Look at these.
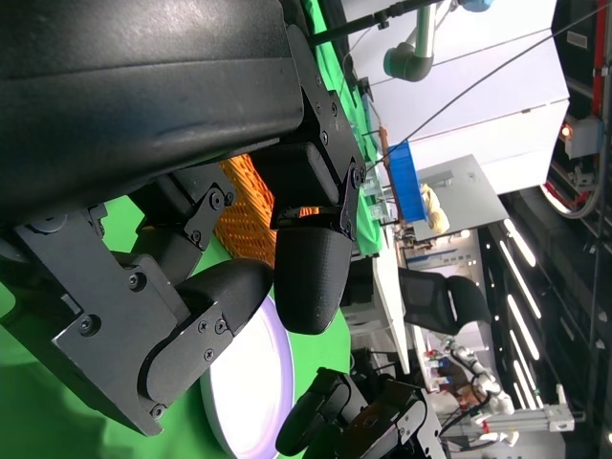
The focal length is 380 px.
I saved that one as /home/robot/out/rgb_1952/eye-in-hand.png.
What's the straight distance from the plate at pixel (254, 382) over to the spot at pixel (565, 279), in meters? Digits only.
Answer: 5.13
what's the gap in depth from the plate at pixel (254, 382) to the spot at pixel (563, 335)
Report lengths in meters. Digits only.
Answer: 4.38
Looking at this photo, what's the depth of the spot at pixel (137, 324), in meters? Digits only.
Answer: 0.08
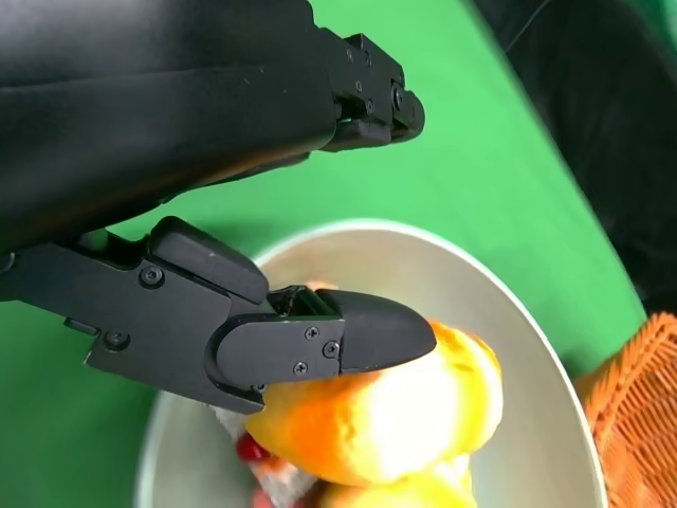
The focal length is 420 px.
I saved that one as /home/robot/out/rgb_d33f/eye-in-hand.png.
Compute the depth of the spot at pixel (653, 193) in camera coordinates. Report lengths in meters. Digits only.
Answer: 0.69
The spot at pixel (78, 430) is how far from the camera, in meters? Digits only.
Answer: 0.19
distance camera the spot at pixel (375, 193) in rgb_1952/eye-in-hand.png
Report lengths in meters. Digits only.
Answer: 1.16
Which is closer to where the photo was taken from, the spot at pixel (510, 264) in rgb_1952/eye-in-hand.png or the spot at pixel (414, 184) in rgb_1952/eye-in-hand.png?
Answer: spot at pixel (414, 184) in rgb_1952/eye-in-hand.png
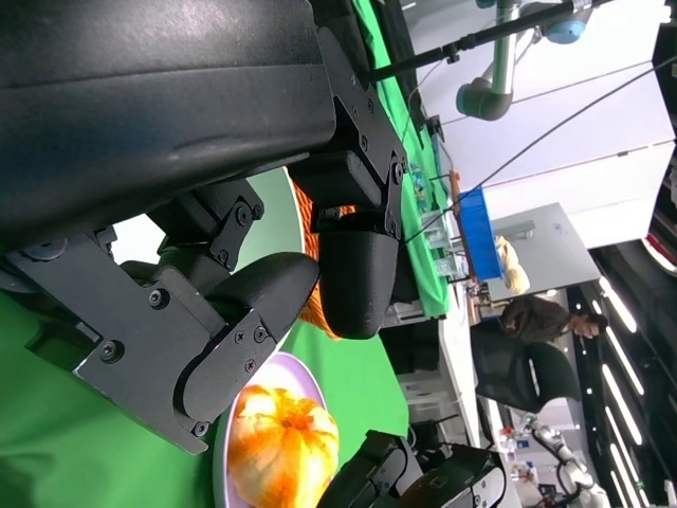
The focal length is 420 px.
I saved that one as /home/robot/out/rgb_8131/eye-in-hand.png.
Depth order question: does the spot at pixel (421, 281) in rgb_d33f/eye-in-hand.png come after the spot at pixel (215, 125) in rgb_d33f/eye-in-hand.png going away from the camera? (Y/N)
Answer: Y
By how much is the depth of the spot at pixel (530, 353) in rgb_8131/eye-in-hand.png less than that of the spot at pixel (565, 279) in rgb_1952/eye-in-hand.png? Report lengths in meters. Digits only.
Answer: 2.40
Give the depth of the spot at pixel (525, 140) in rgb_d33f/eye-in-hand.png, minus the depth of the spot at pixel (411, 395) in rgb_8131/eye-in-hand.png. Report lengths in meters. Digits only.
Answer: -0.97
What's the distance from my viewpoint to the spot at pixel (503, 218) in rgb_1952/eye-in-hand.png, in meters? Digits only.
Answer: 1.42
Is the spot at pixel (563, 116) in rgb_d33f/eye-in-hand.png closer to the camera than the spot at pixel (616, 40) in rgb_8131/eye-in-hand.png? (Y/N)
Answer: Y
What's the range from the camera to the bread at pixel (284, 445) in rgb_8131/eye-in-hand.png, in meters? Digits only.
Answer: 0.34
